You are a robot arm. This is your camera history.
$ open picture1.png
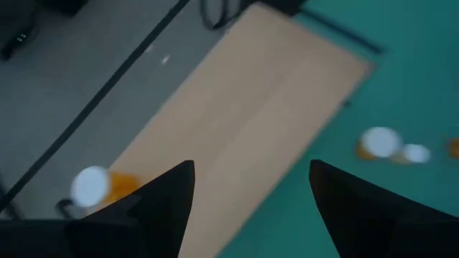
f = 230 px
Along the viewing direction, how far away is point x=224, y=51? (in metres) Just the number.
0.35
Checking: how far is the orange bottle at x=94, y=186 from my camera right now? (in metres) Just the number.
0.26
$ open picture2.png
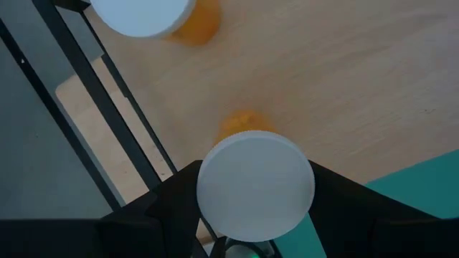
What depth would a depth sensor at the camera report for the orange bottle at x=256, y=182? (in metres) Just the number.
0.08
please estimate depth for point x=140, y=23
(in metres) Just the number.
0.09
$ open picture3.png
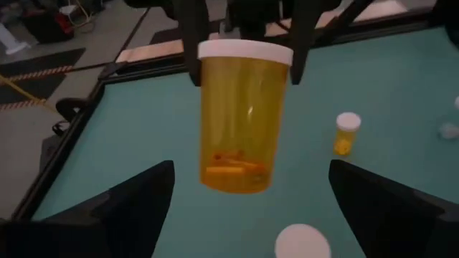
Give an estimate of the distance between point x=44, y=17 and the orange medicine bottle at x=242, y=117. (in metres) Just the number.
4.26
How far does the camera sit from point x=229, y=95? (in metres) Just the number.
0.10
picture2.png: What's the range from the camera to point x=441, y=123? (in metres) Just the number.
0.14
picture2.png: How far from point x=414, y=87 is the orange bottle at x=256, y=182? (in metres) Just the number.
0.12
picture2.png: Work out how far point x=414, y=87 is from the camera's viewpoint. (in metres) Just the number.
0.14
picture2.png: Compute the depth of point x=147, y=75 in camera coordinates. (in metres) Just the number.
0.17
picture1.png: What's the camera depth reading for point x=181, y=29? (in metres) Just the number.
1.66
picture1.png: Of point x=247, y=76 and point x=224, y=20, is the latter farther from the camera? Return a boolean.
True
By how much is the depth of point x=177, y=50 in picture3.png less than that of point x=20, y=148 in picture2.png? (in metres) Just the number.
0.92
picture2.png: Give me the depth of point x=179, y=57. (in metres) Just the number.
0.16
